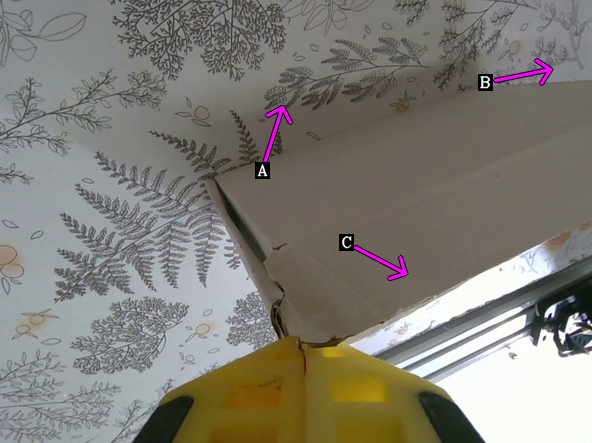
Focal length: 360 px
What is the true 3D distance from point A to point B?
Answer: 216 millimeters
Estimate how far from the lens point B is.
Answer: 271 millimeters
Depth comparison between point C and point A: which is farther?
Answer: Point A
